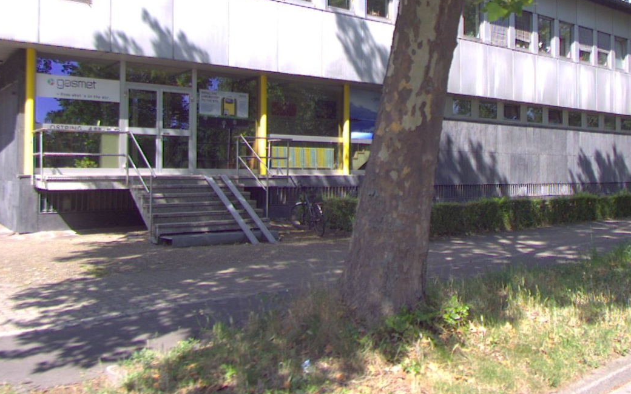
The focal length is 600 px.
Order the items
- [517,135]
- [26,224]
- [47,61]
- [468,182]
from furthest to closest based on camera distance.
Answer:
[517,135] > [468,182] > [47,61] > [26,224]

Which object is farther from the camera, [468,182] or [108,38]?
[468,182]

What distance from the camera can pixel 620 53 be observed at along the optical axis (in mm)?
27275

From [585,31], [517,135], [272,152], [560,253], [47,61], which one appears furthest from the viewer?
[585,31]

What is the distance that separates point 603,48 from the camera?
1025 inches

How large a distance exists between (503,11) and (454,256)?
7.52 m

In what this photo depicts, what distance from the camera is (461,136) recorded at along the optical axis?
21289 millimetres

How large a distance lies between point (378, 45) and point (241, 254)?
32.7 ft

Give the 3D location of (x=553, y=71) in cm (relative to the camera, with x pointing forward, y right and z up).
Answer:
(2366, 945, 478)

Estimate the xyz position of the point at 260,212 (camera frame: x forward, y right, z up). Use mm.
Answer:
(13401, -1214, -329)

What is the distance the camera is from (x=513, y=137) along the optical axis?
75.7ft

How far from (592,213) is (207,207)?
10.8m

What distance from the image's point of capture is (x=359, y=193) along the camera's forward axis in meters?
18.5

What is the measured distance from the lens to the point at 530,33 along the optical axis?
74.9 ft

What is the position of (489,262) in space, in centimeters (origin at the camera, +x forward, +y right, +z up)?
(981, 282, -101)

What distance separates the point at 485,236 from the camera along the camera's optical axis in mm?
13034

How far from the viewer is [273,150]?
675 inches

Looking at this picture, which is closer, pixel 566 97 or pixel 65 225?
pixel 65 225

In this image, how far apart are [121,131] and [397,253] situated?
756 centimetres

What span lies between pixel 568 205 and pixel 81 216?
12277 millimetres

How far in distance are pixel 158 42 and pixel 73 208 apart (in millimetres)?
4167

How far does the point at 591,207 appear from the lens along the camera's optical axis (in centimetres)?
1689

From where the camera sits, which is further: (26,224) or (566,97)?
(566,97)
